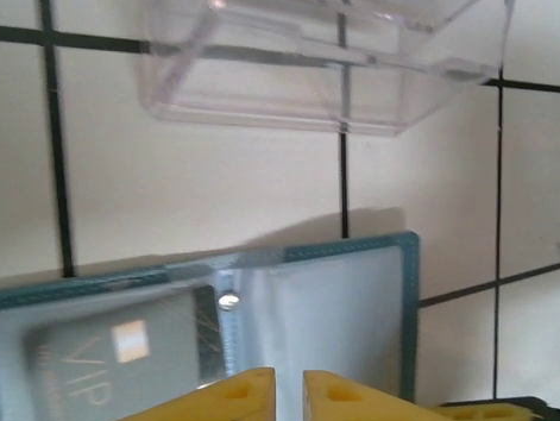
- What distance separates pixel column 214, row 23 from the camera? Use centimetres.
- approximately 14.2 cm
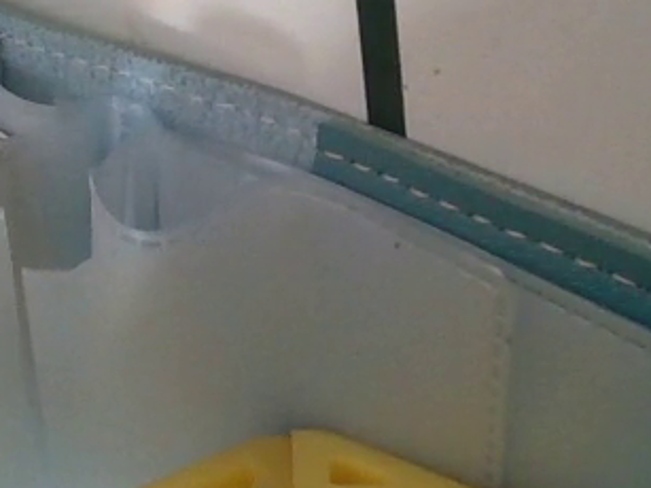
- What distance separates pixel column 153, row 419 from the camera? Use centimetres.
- approximately 10.0 cm
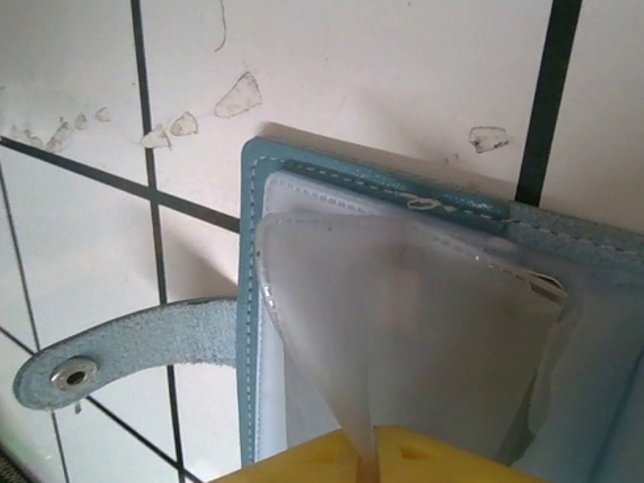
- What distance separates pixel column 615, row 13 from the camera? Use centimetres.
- approximately 6.5 cm
